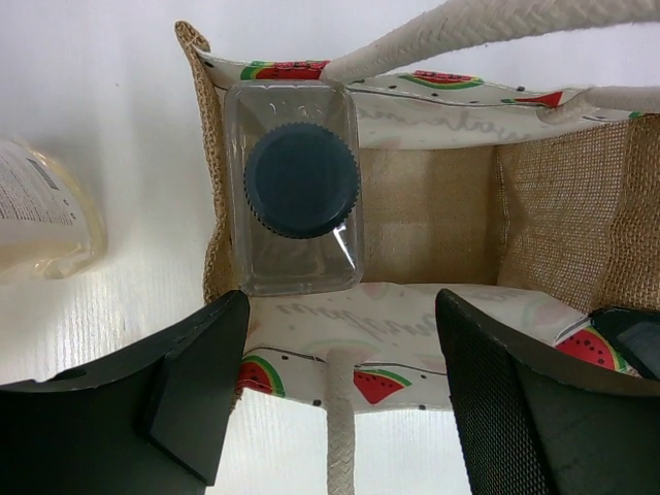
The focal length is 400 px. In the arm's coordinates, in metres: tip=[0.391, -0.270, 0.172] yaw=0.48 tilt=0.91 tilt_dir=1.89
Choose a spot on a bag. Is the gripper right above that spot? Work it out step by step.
Bag: pixel (433, 211)
Spot straight below the gripper: (337, 299)
Error right in the picture ~ 0.105 m
Error up in the picture ~ 0.052 m
Picture right, in the arm's axes = (cos(yaw), sin(yaw)) = (cos(0.48), sin(0.48)) = (0.887, 0.462)
Picture up, in the arm's axes = (-sin(yaw), cos(yaw)) = (-0.462, 0.887)
Move = error right * picture right + error up * picture up = 0.105 * (0.887, 0.462) + 0.052 * (-0.462, 0.887) = (0.069, 0.095) m
Target = tip + move = (0.391, -0.270) + (0.069, 0.095) = (0.460, -0.175) m
Distance to move = sqrt(0.069**2 + 0.095**2) = 0.117 m
Lined up (within 0.02 m)? 0.117 >= 0.02, so no
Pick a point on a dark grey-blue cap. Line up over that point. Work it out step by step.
Dark grey-blue cap: pixel (301, 180)
Spot straight below the gripper: (337, 299)
Error right in the picture ~ -0.016 m
Error up in the picture ~ 0.039 m
Picture right, in the arm's axes = (cos(yaw), sin(yaw)) = (cos(0.48), sin(0.48)) = (0.887, 0.462)
Picture up, in the arm's axes = (-sin(yaw), cos(yaw)) = (-0.462, 0.887)
Move = error right * picture right + error up * picture up = -0.016 * (0.887, 0.462) + 0.039 * (-0.462, 0.887) = (-0.032, 0.027) m
Target = tip + move = (0.391, -0.270) + (-0.032, 0.027) = (0.359, -0.243) m
Distance to move = sqrt((-0.032)**2 + 0.027**2) = 0.042 m
Lined up before moving (within 0.02 m)? 0.042 >= 0.02, so no
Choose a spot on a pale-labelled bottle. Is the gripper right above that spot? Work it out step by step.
Pale-labelled bottle: pixel (41, 221)
Spot straight below the gripper: (337, 299)
Error right in the picture ~ -0.135 m
Error up in the picture ~ 0.034 m
Picture right, in the arm's axes = (cos(yaw), sin(yaw)) = (cos(0.48), sin(0.48)) = (0.887, 0.462)
Picture up, in the arm's axes = (-sin(yaw), cos(yaw)) = (-0.462, 0.887)
Move = error right * picture right + error up * picture up = -0.135 * (0.887, 0.462) + 0.034 * (-0.462, 0.887) = (-0.135, -0.032) m
Target = tip + move = (0.391, -0.270) + (-0.135, -0.032) = (0.256, -0.302) m
Distance to move = sqrt((-0.135)**2 + (-0.032)**2) = 0.139 m
Lined up (within 0.02 m)? 0.139 >= 0.02, so no
